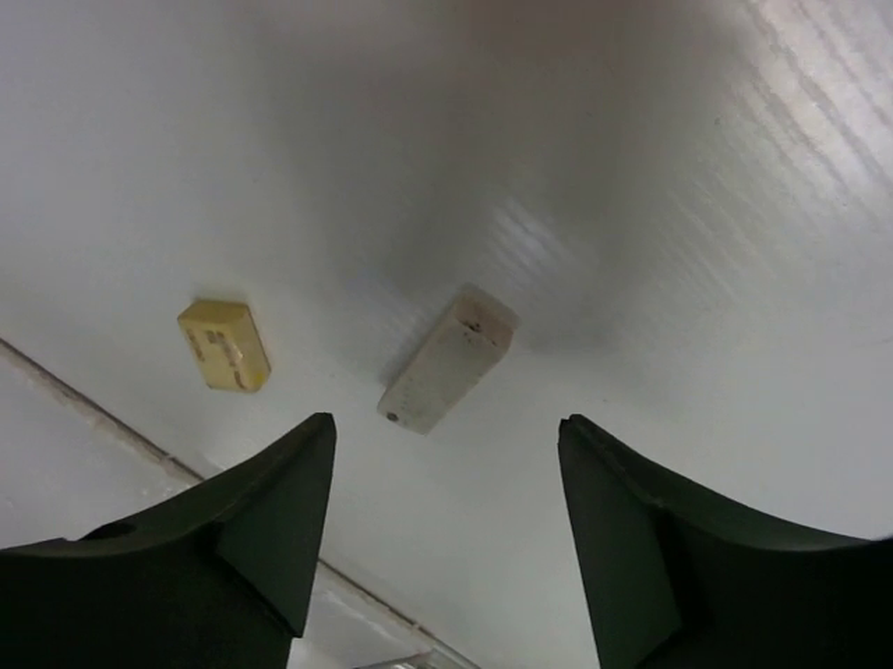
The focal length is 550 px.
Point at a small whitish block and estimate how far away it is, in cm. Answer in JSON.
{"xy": [469, 340], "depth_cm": 16.2}
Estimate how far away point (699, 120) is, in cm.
11.9
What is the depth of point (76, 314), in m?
0.220
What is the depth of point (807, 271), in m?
0.133
